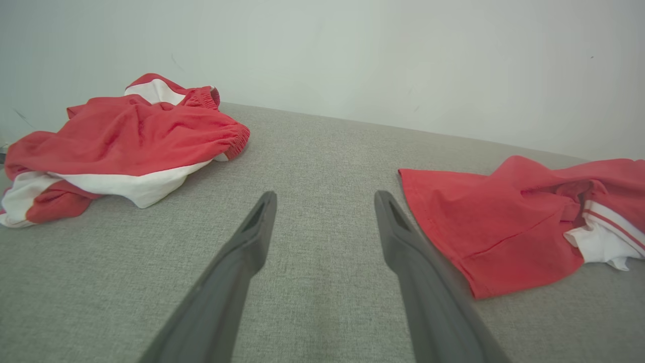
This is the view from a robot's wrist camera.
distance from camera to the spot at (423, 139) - 15.7 in
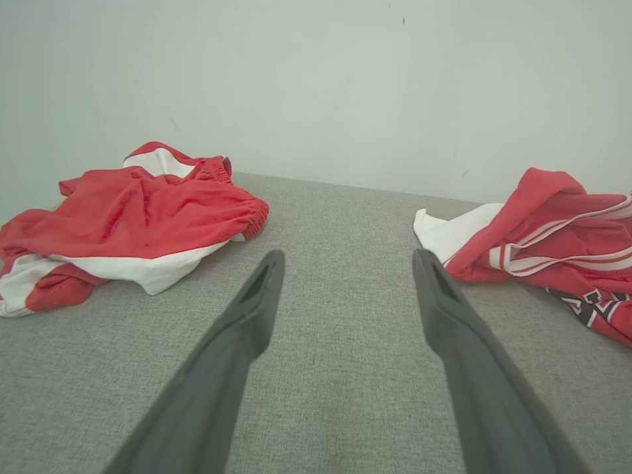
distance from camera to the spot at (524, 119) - 22.7 in
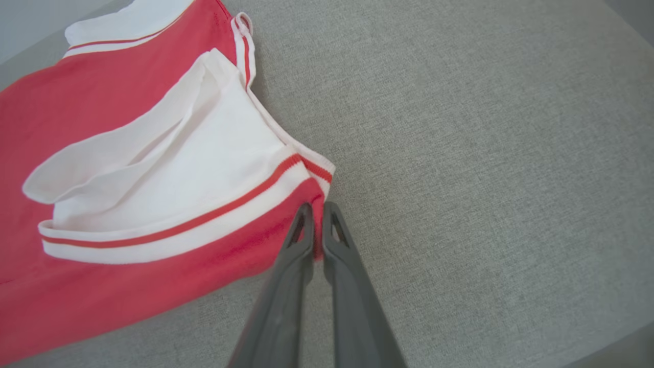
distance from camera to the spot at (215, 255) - 5.9 in
